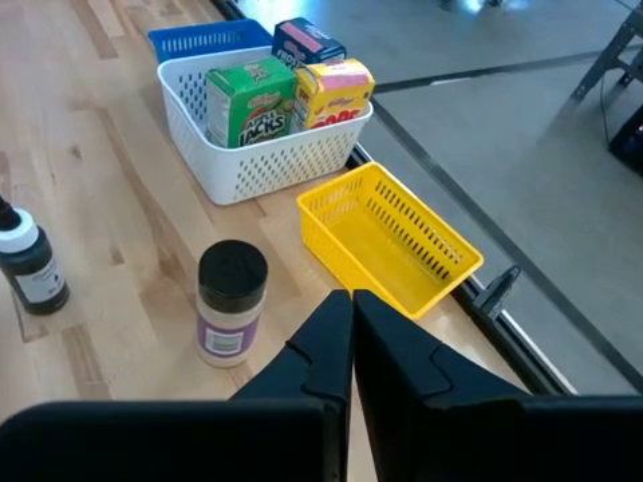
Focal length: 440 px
Input: What is the true 3D distance from point (x=448, y=134) to point (x=557, y=289), in inches? Digits only.
Output: 34.4
Input: Tell me the distance from the viewpoint to point (x=137, y=19). Answer in inches. Digits only.
Output: 25.0
Input: How far off is point (x=137, y=269) from whoever took this picture, in inches? Digits only.
Output: 15.1
Input: What distance separates point (x=461, y=271) from the camera, in inches? Digits only.
Output: 16.2
Input: Let me know the depth of point (x=448, y=134). Answer in inches. Digits only.
Output: 81.7
Input: distance camera point (x=256, y=131)
Answer in inches. Digits only.
Output: 16.6
